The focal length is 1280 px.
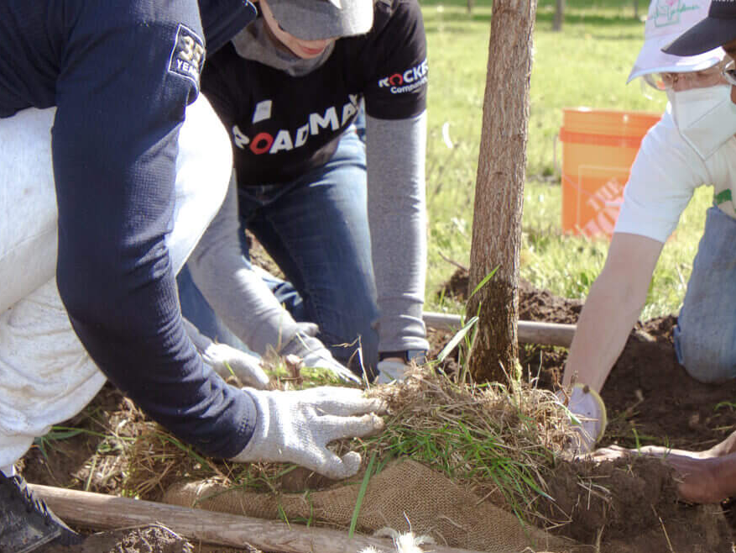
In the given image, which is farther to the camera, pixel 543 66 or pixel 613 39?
pixel 613 39

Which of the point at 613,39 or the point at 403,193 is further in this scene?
the point at 613,39

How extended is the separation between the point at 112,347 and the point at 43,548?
616mm

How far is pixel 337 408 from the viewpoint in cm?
285

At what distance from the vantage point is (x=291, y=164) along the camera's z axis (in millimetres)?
4032

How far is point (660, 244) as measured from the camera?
3.24m

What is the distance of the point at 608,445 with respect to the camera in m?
3.31

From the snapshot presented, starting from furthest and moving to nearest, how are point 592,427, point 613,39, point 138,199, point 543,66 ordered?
point 613,39
point 543,66
point 592,427
point 138,199

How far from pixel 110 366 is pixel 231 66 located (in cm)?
162

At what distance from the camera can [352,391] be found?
9.64ft

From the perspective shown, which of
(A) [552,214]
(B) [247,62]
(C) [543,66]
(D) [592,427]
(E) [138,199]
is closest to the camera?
(E) [138,199]

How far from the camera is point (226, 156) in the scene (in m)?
2.75

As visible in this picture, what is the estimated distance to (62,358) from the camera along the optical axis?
8.37 feet

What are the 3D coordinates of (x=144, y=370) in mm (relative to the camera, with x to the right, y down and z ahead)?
(-379, 161, 2254)

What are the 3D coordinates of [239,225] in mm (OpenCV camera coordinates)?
(-397, -160, 4086)

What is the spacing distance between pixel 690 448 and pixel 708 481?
0.78m

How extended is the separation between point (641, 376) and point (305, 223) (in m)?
1.19

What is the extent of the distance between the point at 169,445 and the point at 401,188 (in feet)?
3.22

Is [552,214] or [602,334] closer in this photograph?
[602,334]

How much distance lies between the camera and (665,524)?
2.70 metres

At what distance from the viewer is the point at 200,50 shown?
7.21ft

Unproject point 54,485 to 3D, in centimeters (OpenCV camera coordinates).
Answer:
(-76, 51, 325)

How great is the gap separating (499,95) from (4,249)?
1.21m
